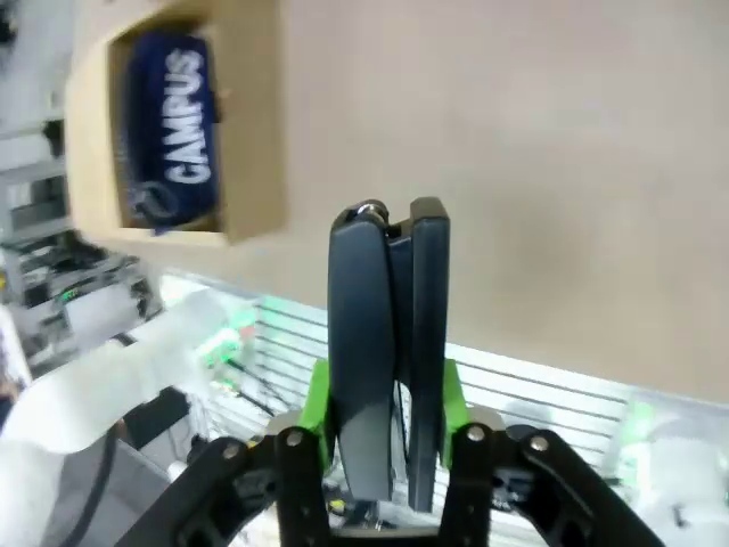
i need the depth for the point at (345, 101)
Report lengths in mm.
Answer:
342 mm or so.
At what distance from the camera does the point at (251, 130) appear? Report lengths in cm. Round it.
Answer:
Its depth is about 34 cm.
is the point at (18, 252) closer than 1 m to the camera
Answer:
no
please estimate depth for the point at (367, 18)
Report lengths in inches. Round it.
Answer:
The camera is 12 in from the point at (367, 18).
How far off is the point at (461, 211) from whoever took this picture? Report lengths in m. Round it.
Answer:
The depth is 0.33 m.
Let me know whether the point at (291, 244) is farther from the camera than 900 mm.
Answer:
no
